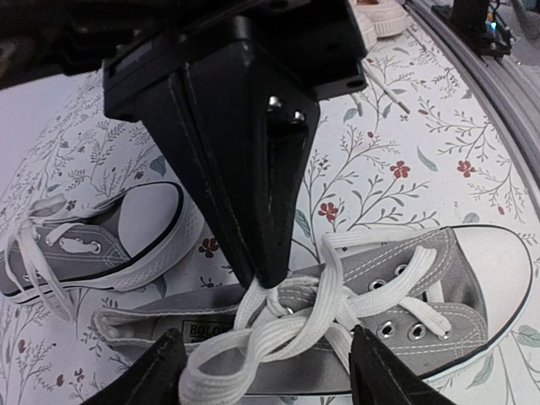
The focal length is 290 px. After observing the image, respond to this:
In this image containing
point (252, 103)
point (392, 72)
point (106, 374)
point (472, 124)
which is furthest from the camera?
point (392, 72)

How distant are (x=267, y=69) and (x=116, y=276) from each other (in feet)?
0.603

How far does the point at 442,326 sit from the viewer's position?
4.29 inches

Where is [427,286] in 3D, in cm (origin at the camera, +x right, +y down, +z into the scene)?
(7.9, 4.3, 12.2)

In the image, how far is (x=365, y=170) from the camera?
9.06 inches

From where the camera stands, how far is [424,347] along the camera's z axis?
0.112m

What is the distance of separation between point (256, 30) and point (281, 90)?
0.068 ft

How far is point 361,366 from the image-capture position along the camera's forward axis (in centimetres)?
8.2

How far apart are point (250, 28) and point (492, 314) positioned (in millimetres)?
167

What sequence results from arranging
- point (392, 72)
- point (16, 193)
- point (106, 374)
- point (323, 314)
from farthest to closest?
point (16, 193) > point (392, 72) > point (106, 374) > point (323, 314)

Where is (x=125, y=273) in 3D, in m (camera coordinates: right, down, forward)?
(-0.103, 0.055, 0.186)

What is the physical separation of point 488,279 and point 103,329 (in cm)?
19.8

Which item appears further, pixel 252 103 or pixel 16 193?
pixel 16 193

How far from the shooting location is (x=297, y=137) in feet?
0.369

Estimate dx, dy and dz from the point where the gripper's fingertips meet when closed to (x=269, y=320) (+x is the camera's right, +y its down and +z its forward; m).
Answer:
(0.000, -0.003, 0.016)

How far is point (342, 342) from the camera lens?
11.3cm

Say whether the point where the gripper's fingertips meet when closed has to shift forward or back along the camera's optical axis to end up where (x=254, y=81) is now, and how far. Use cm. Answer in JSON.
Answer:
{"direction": "back", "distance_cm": 2.2}

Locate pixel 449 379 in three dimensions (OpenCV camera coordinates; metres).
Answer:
(0.111, 0.111, 0.127)

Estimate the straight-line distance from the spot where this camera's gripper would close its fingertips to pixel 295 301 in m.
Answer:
0.027

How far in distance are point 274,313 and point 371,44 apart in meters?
0.334

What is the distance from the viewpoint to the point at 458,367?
0.112 meters

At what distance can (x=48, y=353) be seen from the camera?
18.4 cm

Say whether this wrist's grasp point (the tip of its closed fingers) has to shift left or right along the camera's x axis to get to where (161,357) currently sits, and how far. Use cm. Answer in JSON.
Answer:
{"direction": "left", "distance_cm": 3.2}

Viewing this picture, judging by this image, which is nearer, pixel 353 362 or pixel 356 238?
pixel 353 362

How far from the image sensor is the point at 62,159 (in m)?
0.352

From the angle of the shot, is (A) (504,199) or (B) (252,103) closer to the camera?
(B) (252,103)

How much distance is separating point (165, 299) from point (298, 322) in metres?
0.081
